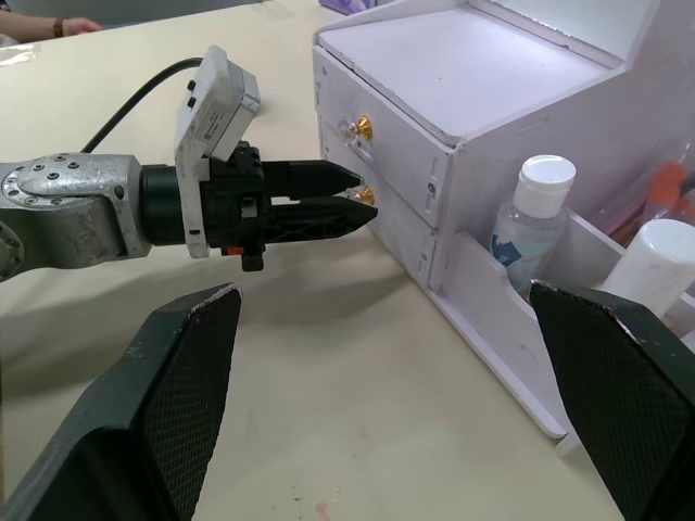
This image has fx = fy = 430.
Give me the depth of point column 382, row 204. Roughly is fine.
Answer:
The distance from the camera to point column 382, row 204 comes out to 0.28 meters.
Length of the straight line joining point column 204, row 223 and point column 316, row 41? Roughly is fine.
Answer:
The estimated distance from point column 316, row 41 to point column 204, row 223 is 0.15 meters.
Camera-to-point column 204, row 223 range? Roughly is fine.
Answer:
The distance from the camera to point column 204, row 223 is 0.23 meters.
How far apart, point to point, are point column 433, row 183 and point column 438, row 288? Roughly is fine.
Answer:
Point column 438, row 288 lies at a distance from point column 433, row 183 of about 0.08 meters.
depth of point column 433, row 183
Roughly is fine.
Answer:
Point column 433, row 183 sits 0.22 meters from the camera.
